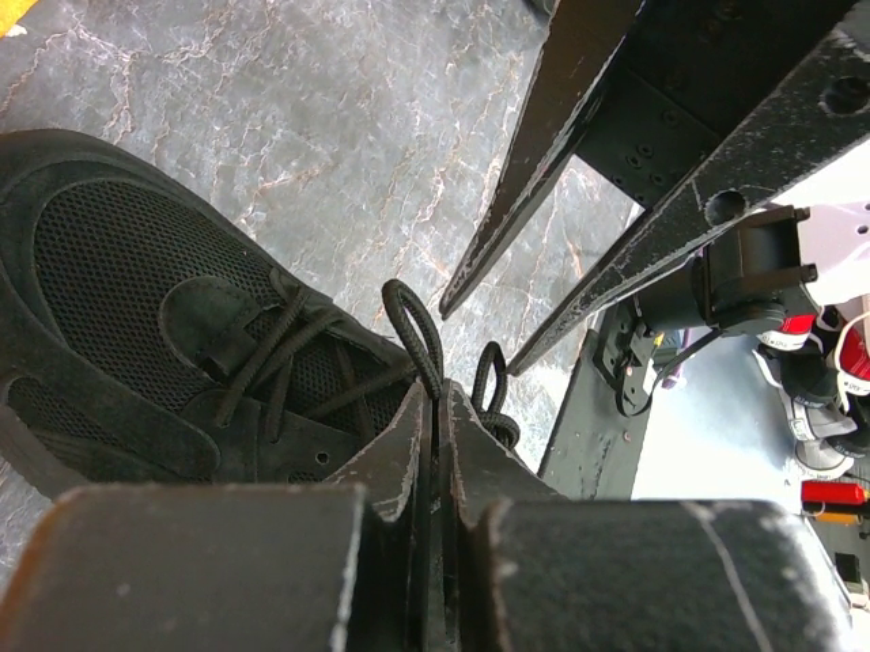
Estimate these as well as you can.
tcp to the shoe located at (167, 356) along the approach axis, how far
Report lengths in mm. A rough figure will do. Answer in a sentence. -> The axial distance from the jaws to the shoe located at (167, 356) is 7 mm.
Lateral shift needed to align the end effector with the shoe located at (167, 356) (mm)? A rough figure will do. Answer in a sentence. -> To line the gripper up with the shoe located at (167, 356), it needs to move 74 mm left.
